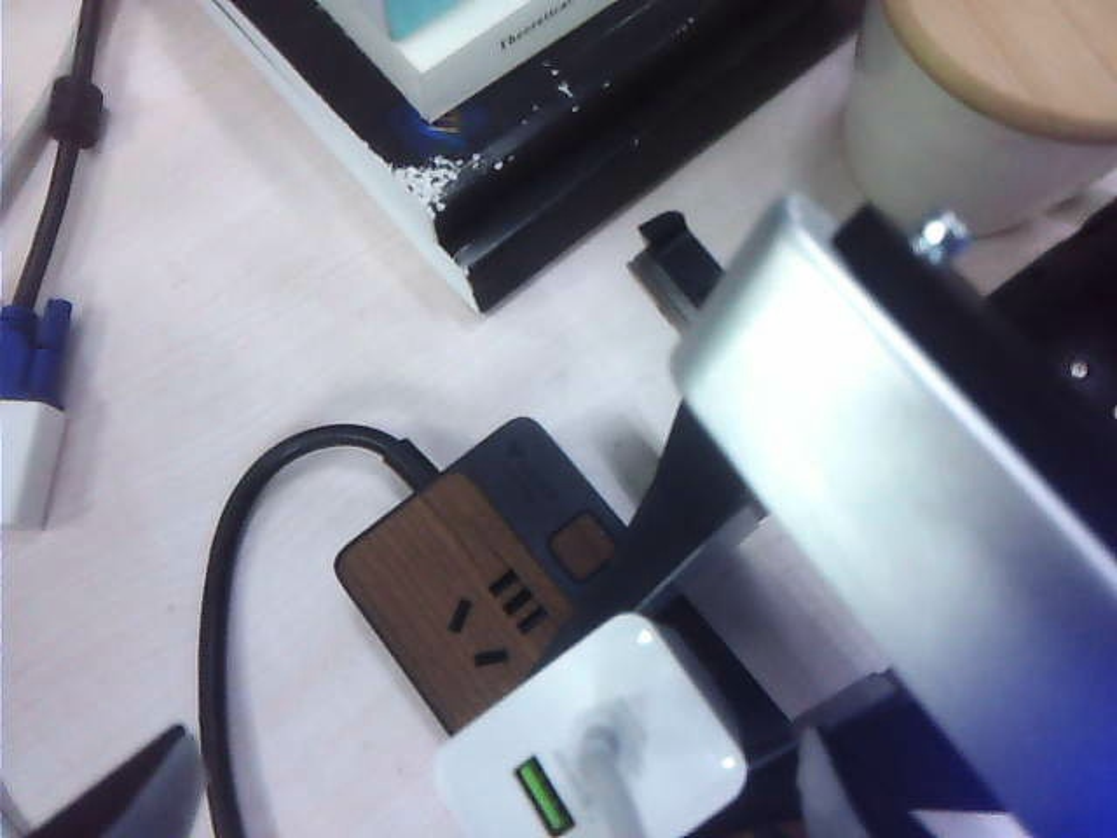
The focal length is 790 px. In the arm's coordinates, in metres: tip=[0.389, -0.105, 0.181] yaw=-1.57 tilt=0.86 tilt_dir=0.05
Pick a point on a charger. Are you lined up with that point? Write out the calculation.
Charger: at (596, 742)
Going straight down, the gripper lands at: (536, 731)
Offset right in the image ~ 0.011 m
Offset up in the image ~ -0.002 m
Image right, in the arm's axes = (cos(yaw), sin(yaw)) = (cos(-1.57), sin(-1.57)) = (0.001, -1.000)
Image up, in the arm's axes = (-sin(yaw), cos(yaw)) = (1.000, 0.001)
Move = offset right * image right + offset up * image up = 0.011 * (0.001, -1.000) + (-0.002) * (1.000, 0.001) = (-0.002, -0.011) m
Target = tip + move = (0.389, -0.105) + (-0.002, -0.011) = (0.387, -0.116) m
Length of the move = sqrt((-0.002)**2 + (-0.011)**2) = 0.011 m
Lined up (within 0.02 m)? 0.011 < 0.02, so yes
